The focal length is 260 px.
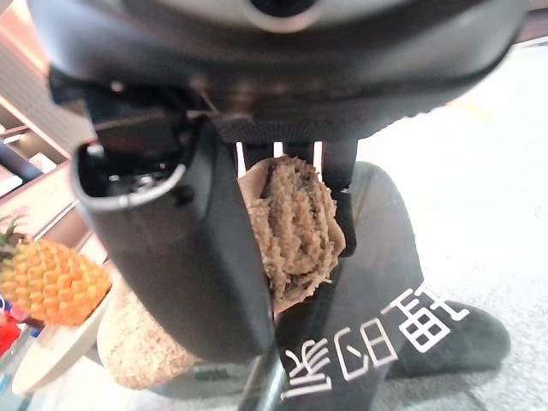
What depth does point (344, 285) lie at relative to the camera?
13.8 cm

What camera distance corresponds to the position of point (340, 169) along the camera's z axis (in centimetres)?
12.2

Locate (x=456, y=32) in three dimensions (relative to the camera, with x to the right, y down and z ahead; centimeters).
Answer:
(3.3, -3.2, 4.5)

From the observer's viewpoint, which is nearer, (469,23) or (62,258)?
(469,23)

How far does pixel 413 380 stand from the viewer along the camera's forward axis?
10.6 cm

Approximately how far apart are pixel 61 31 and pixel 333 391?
143mm

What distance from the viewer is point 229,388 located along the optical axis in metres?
0.158

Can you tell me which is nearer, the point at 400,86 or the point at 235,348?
the point at 400,86

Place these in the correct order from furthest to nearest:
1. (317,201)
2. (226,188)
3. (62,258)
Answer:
(62,258) → (317,201) → (226,188)

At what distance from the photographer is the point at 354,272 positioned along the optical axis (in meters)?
0.141

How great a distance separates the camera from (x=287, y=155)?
0.109 metres

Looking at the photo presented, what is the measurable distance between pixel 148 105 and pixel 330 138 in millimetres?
47

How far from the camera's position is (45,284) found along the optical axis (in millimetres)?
309

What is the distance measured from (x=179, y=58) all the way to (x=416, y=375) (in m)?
0.136

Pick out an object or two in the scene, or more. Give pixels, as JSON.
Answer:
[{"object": "pineapple", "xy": [49, 276]}]

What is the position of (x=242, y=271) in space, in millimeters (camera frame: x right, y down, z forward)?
(-8, 16, 75)

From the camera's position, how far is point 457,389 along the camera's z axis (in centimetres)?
9.9

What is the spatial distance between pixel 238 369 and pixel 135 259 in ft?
0.403
